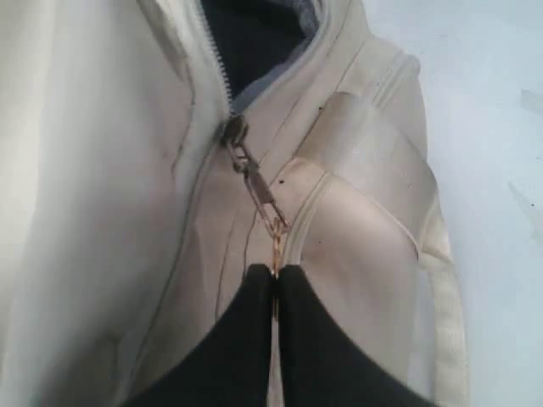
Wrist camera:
the spot at pixel (x=430, y=90) range from camera: 361 millimetres.
the spot at pixel (x=265, y=281) z-depth: 103 millimetres.
true distance the spot at pixel (x=265, y=281) to the spot at pixel (x=494, y=341): 233 millimetres.
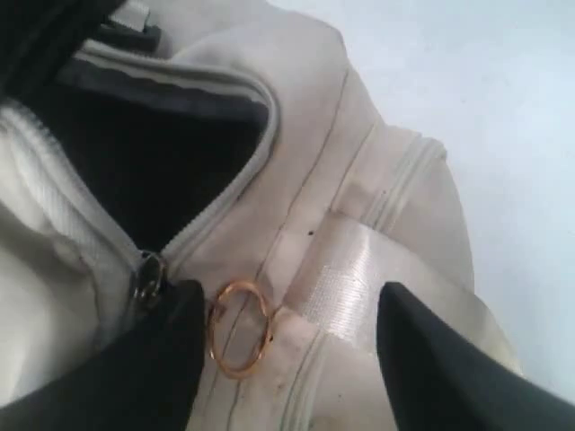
the spot at pixel (x=450, y=379) range from camera: 73 millimetres.
the spot at pixel (x=531, y=214) z-depth: 295 millimetres.
true distance the spot at pixel (x=549, y=362) to the spot at pixel (x=375, y=80): 239 millimetres.
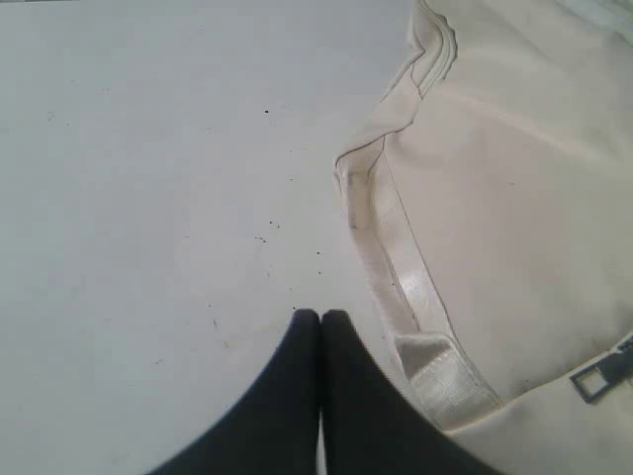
the spot at pixel (x=146, y=47) range from camera: 539 millimetres.
the spot at pixel (x=618, y=316) z-depth: 188 millimetres.
true distance the spot at pixel (x=608, y=424) to the spot at pixel (x=421, y=398): 75 millimetres.
